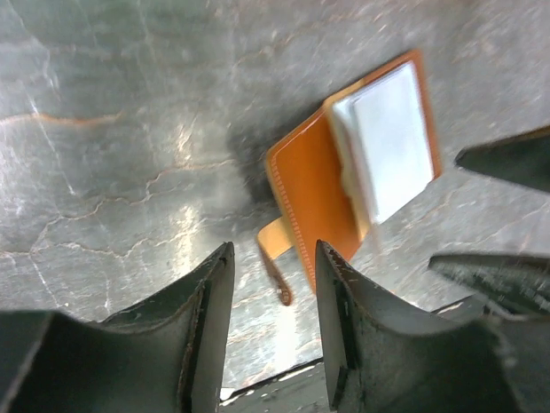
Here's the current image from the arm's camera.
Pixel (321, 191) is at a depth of 210 mm.
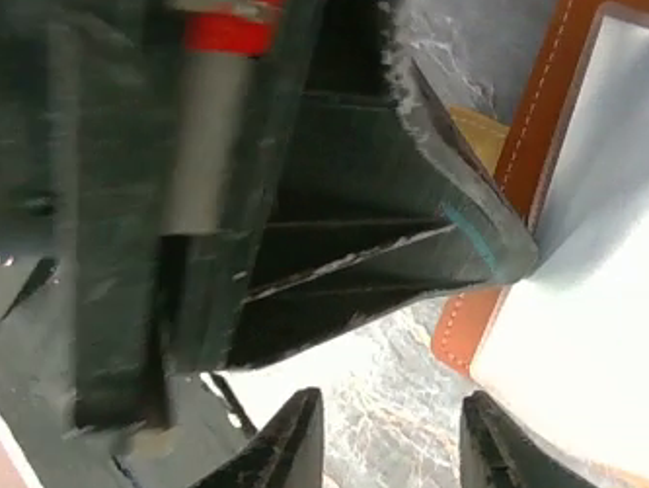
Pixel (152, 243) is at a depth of 97 mm.
